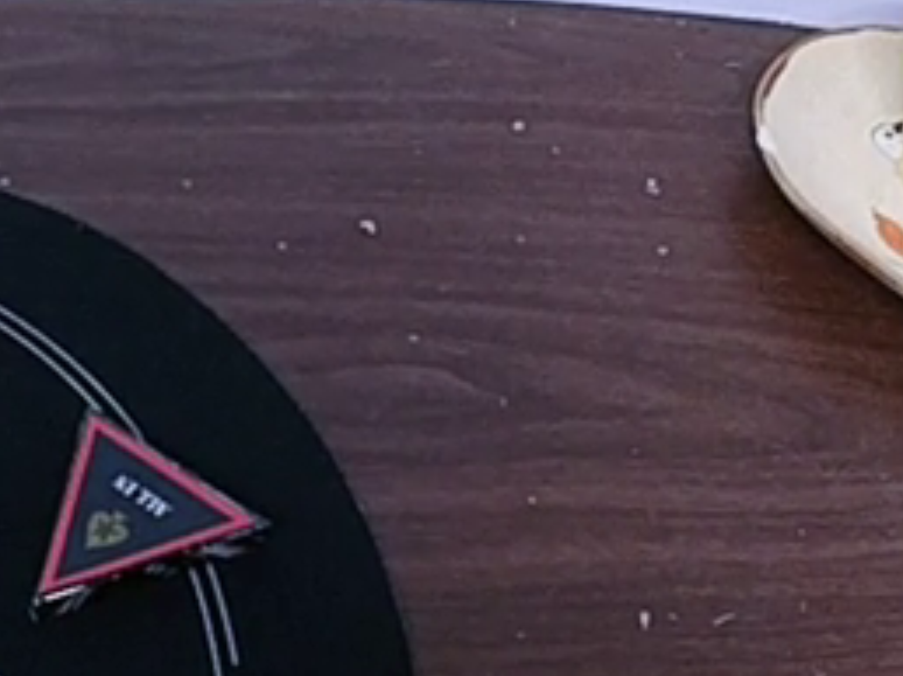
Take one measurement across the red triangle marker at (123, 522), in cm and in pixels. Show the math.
Real size ≈ 4.6 cm
Edge pixels: (62, 506), (221, 549)
Apparent size = √((221 − 62)² + (549 − 506)²) = 165 px
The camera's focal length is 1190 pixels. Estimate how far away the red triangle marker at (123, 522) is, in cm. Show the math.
Distance = focal length × real size ÷ apparent size = 1190 × 4.6 ÷ 165 = 33.2 cm
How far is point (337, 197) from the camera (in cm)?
42.8
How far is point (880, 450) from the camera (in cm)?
35.8
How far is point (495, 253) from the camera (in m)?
0.411
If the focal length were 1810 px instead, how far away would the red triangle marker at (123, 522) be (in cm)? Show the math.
Distance = focal length × real size ÷ apparent size = 1810 × 4.6 ÷ 165 = 50.5 cm
